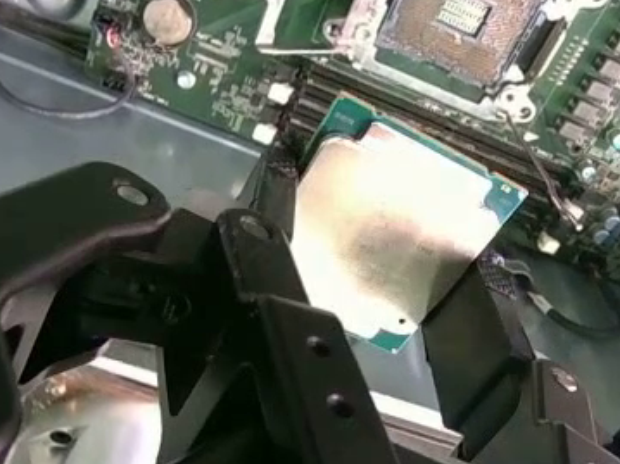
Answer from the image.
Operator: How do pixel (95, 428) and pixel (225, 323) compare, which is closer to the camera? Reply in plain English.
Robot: That's pixel (225, 323).
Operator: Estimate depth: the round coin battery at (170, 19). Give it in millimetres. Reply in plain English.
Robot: It's 293 mm away.
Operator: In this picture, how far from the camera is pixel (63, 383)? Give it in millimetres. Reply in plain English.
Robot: It's 440 mm away.
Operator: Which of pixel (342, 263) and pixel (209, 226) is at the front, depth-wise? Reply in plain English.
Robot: Pretty sure it's pixel (209, 226).
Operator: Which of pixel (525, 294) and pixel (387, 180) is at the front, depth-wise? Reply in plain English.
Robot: Pretty sure it's pixel (387, 180).
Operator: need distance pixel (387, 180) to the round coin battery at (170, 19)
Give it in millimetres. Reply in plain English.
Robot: It's about 187 mm.
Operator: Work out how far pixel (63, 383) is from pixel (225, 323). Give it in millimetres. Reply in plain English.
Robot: Estimated: 381 mm.
